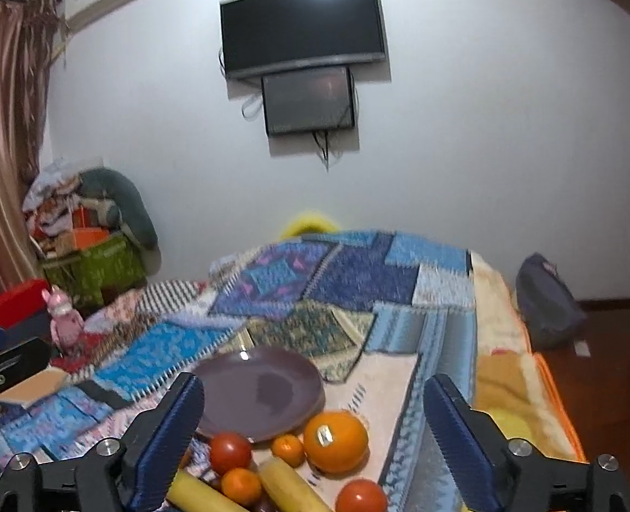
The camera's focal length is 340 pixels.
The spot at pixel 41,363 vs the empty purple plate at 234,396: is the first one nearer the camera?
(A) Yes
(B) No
(A)
